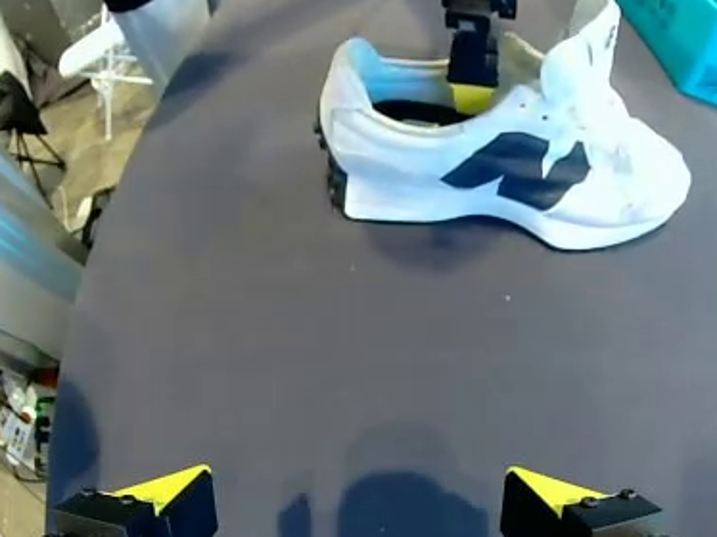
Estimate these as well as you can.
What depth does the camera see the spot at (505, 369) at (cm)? 23.9 centimetres.
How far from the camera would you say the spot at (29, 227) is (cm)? 48.3 centimetres.
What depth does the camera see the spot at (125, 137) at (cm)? 162.1 centimetres.
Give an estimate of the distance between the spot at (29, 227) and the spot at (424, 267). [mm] 606 millimetres.
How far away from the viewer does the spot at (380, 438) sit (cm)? 23.0 centimetres.
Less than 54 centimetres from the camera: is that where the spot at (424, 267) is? Yes.
